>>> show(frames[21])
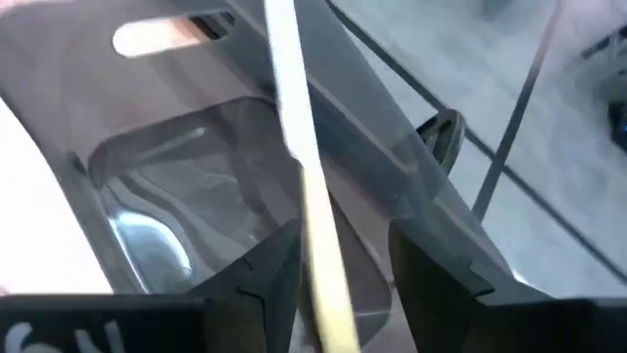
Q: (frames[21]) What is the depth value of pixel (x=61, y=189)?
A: About 15.7 cm.
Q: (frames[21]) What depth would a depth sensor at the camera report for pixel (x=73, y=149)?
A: About 16.6 cm.
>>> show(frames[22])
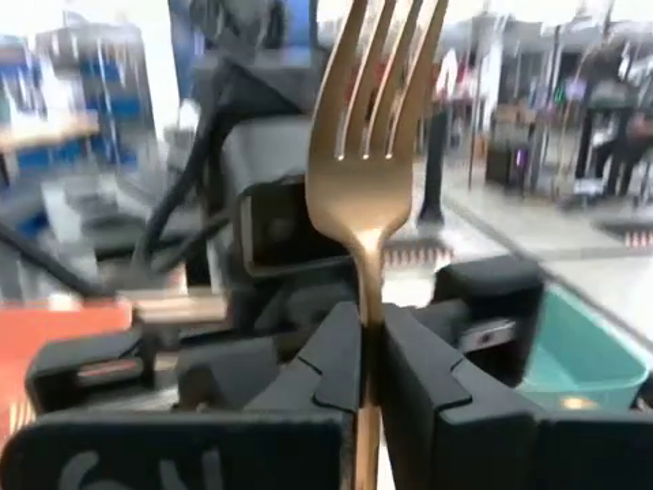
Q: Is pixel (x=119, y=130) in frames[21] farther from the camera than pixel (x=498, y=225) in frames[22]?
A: No.
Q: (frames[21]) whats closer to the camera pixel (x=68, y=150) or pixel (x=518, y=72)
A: Pixel (x=68, y=150).
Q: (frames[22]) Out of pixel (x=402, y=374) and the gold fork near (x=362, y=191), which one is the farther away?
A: The gold fork near (x=362, y=191).
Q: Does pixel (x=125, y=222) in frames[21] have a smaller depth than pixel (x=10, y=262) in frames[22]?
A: Yes.
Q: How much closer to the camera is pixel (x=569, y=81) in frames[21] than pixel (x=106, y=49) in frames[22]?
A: 56.5 cm.
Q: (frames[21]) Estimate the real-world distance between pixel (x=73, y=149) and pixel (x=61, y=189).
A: About 2.3 cm.
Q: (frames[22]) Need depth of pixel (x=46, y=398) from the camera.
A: About 13.5 cm.
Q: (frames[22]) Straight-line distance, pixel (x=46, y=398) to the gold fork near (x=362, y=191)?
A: About 11.5 cm.
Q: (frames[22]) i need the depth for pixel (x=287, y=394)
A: About 6.3 cm.
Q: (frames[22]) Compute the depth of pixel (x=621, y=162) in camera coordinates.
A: About 426.1 cm.
